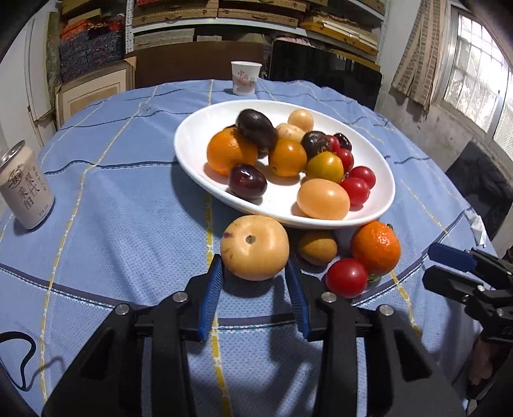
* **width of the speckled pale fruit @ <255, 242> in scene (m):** 0.040
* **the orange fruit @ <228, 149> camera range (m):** 0.159
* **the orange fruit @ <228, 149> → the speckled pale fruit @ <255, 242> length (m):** 0.088
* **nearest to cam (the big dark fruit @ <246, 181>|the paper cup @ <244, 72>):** big dark fruit
